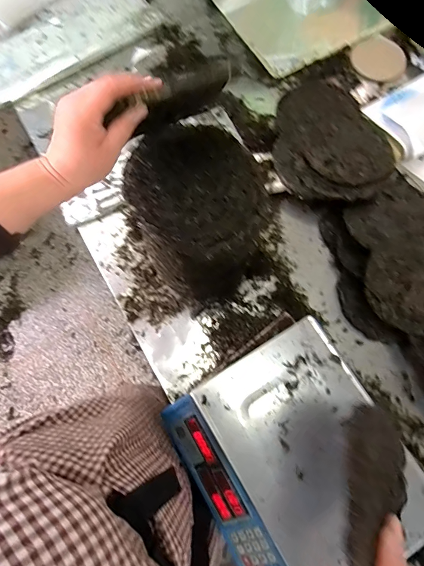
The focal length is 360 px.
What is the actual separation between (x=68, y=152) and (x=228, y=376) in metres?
0.38

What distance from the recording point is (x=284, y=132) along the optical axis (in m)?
0.83

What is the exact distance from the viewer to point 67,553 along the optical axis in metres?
0.20

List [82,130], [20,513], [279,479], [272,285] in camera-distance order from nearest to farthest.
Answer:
1. [20,513]
2. [82,130]
3. [279,479]
4. [272,285]

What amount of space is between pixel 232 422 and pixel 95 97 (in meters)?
0.45

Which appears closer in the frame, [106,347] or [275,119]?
[275,119]

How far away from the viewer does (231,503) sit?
1.816ft

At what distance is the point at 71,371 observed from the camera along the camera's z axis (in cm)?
139.4

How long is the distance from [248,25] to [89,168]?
3.182 ft

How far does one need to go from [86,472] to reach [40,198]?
289 mm

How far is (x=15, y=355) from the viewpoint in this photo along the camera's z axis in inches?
55.79

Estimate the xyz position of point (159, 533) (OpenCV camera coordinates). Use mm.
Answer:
(-54, 259, 370)

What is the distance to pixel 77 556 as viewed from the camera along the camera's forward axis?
0.20 metres

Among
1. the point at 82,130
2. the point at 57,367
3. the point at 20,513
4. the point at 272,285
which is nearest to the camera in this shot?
the point at 20,513

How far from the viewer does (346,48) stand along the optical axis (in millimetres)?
971

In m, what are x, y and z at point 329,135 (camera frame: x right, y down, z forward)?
(0.263, -0.330, 0.801)

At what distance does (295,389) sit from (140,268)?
434 mm

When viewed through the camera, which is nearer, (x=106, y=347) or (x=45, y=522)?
(x=45, y=522)

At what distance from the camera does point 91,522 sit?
0.23 m

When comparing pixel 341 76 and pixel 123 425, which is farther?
pixel 341 76

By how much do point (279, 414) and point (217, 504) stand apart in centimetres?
18.6

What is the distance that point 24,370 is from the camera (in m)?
1.40

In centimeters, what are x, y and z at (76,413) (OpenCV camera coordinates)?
(-17.9, 17.2, 47.2)
